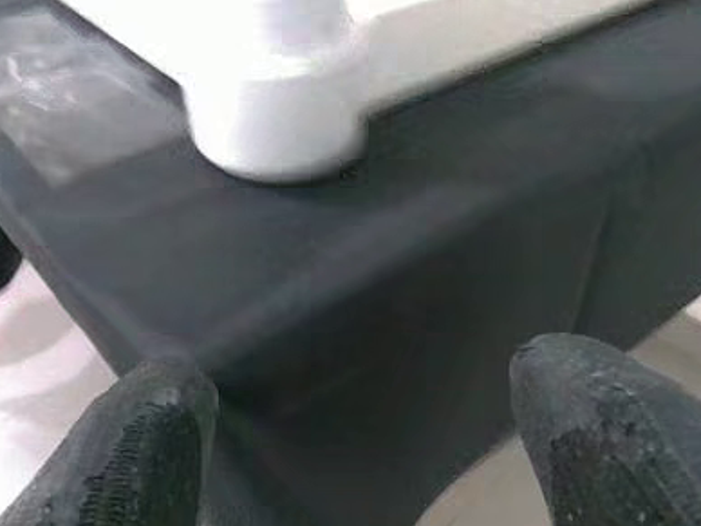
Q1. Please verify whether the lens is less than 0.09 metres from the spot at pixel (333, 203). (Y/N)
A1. N

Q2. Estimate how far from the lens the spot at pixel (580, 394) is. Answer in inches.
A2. 3.1 inches

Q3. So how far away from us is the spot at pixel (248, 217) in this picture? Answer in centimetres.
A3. 15.6 centimetres

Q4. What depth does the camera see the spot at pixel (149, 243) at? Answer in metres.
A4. 0.152 metres

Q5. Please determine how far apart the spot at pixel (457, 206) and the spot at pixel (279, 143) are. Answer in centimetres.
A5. 4.2 centimetres

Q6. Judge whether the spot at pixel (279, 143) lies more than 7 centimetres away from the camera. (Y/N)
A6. Y

